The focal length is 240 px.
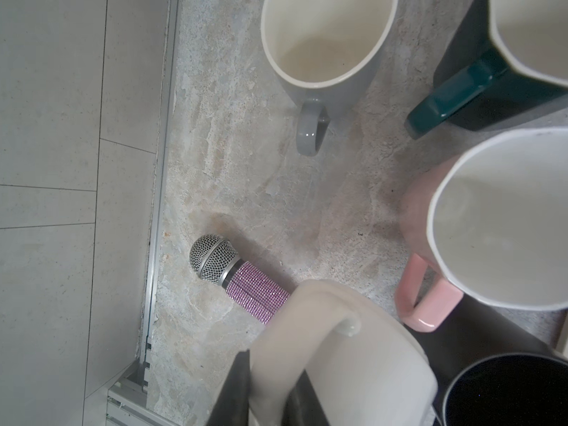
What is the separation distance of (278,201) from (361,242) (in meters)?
0.10

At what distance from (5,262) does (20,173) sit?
80mm

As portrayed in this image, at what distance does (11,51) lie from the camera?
0.19 meters

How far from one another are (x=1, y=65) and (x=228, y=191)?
0.22 meters

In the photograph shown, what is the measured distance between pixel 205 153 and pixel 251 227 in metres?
0.10

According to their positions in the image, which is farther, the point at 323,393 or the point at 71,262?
the point at 71,262

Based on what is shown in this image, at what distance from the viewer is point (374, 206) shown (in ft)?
0.81

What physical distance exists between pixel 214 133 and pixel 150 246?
7.59 inches

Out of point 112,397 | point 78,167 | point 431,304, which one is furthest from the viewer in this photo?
point 112,397

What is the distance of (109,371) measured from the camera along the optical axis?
330mm

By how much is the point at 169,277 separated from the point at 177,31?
0.29 meters

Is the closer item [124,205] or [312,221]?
[312,221]

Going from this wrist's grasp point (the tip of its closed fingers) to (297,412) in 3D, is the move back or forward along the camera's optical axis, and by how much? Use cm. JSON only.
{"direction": "back", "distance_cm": 3.1}

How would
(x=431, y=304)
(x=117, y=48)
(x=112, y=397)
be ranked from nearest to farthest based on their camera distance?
(x=431, y=304)
(x=117, y=48)
(x=112, y=397)

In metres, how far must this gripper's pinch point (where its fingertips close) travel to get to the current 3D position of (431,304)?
0.11

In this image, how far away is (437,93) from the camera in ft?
0.47

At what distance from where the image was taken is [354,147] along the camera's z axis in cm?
24.9

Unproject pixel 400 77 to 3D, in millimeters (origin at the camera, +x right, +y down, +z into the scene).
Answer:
(106, -116, 237)

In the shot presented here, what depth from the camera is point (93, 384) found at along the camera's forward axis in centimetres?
30.7

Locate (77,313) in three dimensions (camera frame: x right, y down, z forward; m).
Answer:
(-0.260, 0.118, 0.271)

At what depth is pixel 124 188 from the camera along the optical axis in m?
0.31

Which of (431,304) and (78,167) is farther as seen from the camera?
(78,167)

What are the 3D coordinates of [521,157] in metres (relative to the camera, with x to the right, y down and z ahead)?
(0.122, -0.026, 0.137)

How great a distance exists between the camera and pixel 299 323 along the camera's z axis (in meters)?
0.08

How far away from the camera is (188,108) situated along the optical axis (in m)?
0.29

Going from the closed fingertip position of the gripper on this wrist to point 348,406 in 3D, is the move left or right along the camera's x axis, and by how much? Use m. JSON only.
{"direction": "right", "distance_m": 0.034}

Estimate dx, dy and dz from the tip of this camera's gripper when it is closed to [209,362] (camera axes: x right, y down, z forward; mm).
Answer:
(-88, 127, 204)
